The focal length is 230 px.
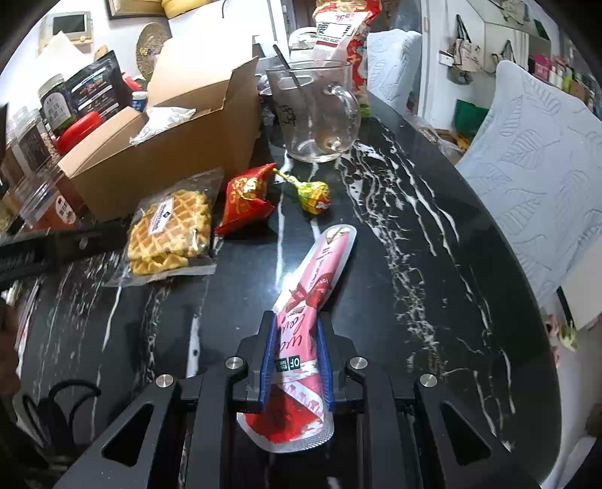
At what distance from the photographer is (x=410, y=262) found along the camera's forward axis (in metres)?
0.151

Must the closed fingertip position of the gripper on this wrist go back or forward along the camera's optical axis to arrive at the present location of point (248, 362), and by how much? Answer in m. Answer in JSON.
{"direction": "back", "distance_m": 0.047}

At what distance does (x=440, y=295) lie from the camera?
0.132 m

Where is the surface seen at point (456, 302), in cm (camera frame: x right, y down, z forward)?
(10.8, 3.1, 12.6)

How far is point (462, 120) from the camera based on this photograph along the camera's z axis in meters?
1.345

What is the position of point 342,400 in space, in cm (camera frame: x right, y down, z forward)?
(1.5, 4.6, 6.3)

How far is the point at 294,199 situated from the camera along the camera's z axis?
0.206 m

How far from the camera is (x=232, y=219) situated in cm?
17.3

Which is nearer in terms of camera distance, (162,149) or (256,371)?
(256,371)

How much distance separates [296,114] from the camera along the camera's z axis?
190 millimetres

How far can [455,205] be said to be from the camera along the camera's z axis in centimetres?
18.1

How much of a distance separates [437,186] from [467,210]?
0.137ft

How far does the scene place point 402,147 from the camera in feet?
0.830

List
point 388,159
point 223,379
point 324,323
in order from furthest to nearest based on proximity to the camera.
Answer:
point 388,159 > point 324,323 > point 223,379

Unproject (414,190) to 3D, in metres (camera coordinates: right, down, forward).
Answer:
(0.114, -0.064, 0.198)

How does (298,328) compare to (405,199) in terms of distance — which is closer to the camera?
(298,328)

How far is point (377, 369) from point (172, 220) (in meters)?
0.174

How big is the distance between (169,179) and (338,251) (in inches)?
7.29

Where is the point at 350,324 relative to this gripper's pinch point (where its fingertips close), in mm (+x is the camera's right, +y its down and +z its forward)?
(31, 4, 1)

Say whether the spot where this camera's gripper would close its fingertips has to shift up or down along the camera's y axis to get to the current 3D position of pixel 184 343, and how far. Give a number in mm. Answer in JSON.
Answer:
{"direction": "down", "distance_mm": 21}

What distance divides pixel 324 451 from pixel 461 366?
0.302 feet

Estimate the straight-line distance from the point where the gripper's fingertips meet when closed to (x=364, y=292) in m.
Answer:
0.047

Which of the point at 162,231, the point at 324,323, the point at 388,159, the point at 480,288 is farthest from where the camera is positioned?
the point at 388,159

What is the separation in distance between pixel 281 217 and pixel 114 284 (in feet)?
0.574

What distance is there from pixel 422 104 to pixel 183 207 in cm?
207.6

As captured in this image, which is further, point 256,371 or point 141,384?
point 141,384

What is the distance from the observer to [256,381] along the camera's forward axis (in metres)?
0.071
